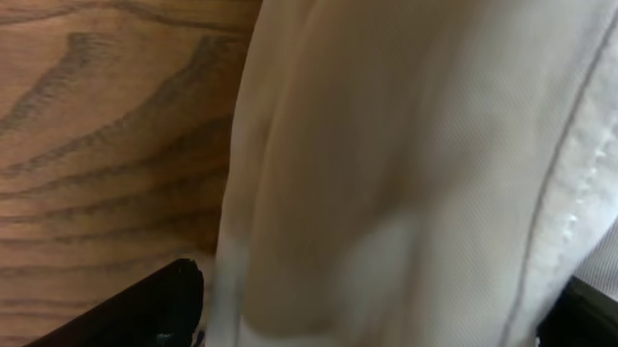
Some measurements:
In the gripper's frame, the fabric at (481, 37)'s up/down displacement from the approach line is 2.1 inches up.
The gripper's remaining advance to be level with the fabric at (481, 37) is 0.6 inches.
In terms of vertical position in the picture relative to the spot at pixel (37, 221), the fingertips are further down.
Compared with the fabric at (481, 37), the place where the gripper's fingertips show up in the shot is lower.
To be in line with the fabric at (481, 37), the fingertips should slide 0.9 inches right.
